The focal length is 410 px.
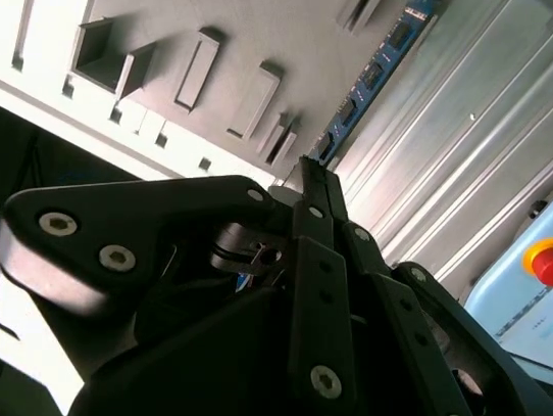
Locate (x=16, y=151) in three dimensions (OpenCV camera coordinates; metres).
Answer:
(-0.758, -0.164, 1.190)

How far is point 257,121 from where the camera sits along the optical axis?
0.985ft

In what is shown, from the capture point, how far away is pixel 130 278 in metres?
0.07

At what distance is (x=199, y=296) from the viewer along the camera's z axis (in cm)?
10.2

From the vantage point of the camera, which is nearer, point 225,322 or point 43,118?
point 225,322

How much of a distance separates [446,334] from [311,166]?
82 millimetres

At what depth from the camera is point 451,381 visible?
7.8 cm

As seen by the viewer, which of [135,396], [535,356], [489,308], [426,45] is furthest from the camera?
[535,356]

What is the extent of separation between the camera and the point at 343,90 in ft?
0.97

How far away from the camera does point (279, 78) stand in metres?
0.28

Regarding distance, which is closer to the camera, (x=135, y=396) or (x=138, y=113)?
(x=135, y=396)

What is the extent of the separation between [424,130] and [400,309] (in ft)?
0.81

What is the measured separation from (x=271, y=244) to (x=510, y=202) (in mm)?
295

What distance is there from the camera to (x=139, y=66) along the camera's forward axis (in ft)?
0.91

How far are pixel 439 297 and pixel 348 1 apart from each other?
0.22 meters

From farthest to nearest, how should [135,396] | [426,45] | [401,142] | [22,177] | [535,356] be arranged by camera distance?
[22,177]
[535,356]
[401,142]
[426,45]
[135,396]

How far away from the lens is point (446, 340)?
10.8 centimetres

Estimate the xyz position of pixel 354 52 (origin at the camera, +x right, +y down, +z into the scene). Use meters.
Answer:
(0.054, -0.108, 0.281)

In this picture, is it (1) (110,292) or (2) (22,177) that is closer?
(1) (110,292)

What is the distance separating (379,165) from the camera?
327 mm

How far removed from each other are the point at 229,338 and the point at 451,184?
302mm

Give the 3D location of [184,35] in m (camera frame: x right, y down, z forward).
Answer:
(-0.064, -0.120, 0.285)

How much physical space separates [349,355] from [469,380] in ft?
0.15
